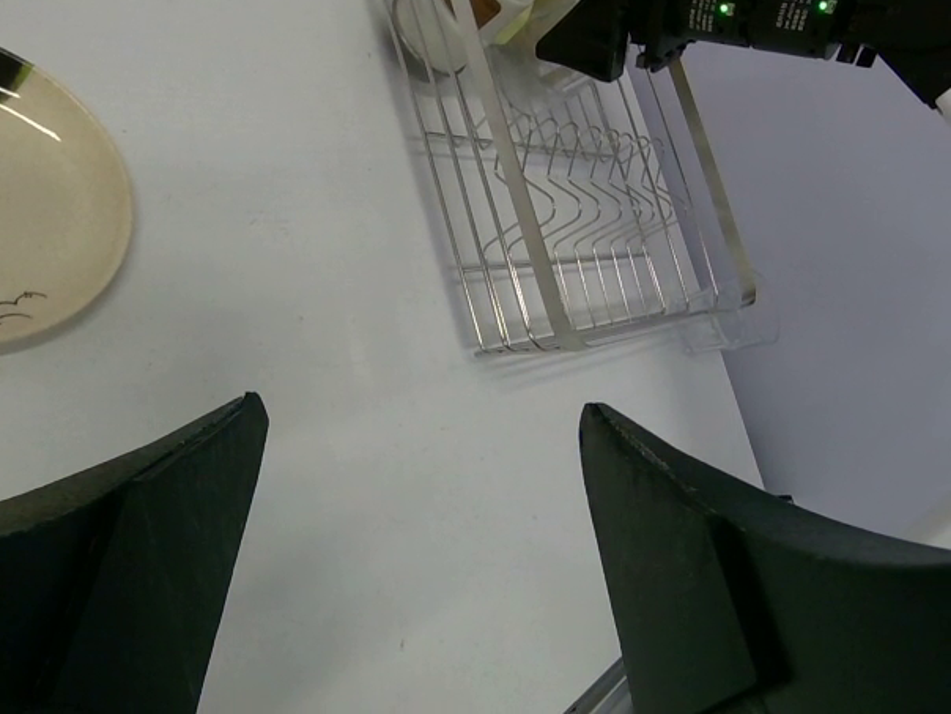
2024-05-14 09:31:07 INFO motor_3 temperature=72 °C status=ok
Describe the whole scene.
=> A white surface holds a wire dish rack near the top and a cream plate, partly out of view, on the left. Two dark gripper fingers reach in from the bottom corners. Another black robotic device with small green lights is over the far end of the rack.
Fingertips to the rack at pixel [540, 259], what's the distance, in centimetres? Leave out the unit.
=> 25.3
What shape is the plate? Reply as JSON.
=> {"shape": "round"}
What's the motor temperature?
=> 72 °C
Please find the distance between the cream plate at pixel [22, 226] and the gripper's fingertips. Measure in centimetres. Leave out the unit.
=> 25.9
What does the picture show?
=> A robot gripper's view of a white tabletop with a metal wire rack, part of a plate and another robot arm.
